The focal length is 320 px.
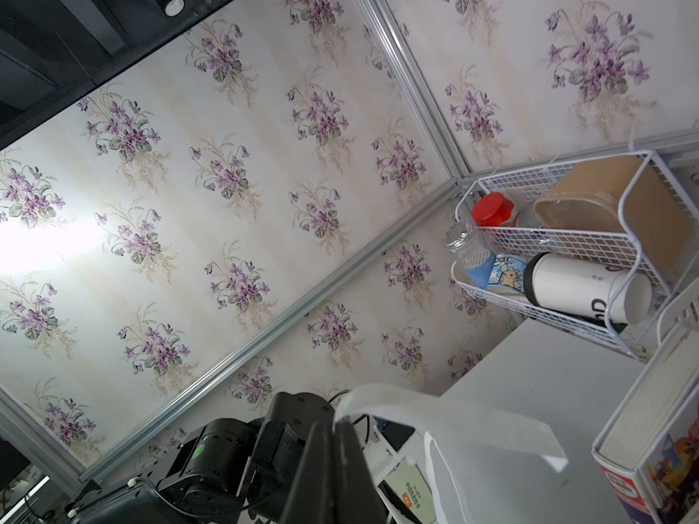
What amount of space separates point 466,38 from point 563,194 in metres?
0.322

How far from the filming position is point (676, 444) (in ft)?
0.979

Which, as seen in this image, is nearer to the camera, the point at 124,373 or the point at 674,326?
the point at 674,326

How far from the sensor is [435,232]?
799mm

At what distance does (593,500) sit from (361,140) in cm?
70.1

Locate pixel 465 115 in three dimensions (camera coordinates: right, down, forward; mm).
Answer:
(238, -283, 667)

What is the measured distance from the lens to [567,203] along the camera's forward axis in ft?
1.438

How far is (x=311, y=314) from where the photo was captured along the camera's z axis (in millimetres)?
739

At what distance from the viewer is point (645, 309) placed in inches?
16.37

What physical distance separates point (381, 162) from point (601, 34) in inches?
15.74

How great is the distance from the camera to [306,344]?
74.5 cm

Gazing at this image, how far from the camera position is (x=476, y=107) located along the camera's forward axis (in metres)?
0.634

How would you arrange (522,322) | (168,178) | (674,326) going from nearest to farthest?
(674,326) < (168,178) < (522,322)

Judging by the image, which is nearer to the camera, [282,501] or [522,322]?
[282,501]

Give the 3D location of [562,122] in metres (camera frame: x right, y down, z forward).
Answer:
(0.336, -0.206, 0.524)

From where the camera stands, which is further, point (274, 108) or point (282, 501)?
point (274, 108)

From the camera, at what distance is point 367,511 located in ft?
0.210

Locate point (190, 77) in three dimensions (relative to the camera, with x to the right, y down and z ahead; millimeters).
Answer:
(-309, -334, 587)

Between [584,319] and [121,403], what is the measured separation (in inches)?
33.15

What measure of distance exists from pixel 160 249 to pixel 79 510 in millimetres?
411

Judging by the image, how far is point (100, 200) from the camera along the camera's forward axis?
57.1cm

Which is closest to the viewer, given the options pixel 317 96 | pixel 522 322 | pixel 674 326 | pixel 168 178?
pixel 674 326

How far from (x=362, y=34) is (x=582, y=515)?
87.2 cm
